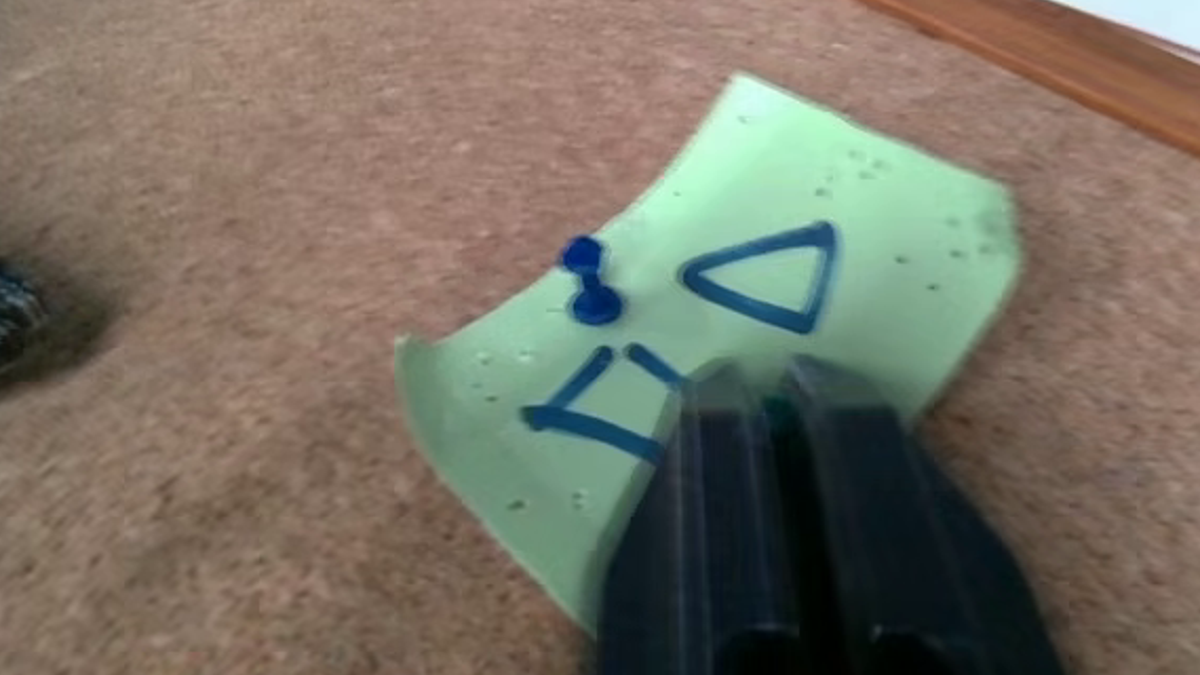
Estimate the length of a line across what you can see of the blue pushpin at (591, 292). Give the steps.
Physical size ≈ 1.2 cm
Edges: (574, 240), (602, 324)
Apparent size = √((602 − 574)² + (324 − 240)²) = 89 px
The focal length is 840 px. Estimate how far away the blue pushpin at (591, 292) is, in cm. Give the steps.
Depth = focal length × physical size ÷ apparent size = 840 × 1.2 ÷ 89 = 11.3 cm
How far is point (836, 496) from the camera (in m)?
0.068
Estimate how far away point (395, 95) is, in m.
0.145
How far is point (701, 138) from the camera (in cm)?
13.3
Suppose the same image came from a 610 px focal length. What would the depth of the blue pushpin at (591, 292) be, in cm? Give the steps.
Depth = focal length × physical size ÷ apparent size = 610 × 1.2 ÷ 89 = 8.2 cm
